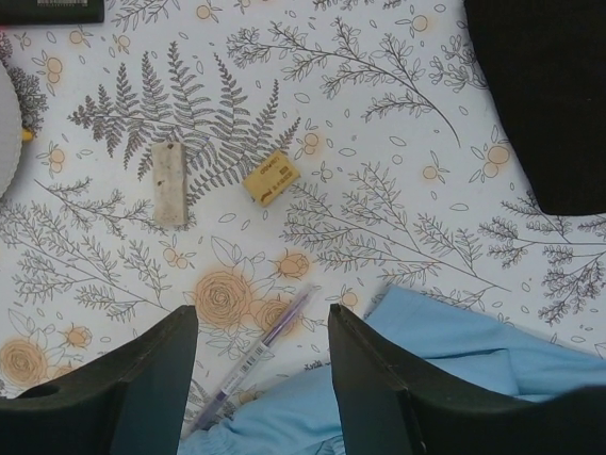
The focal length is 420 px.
### Where does the pink-and-black highlighter @ <7, 16> sit laterally compared with the fingertips? Don't use digits.
sixteen centimetres to the left

### Is the pink-and-black highlighter @ <7, 16> beyond where the jaws end up after a 15 centimetres advance along their pointing direction? (Y/N)
Y

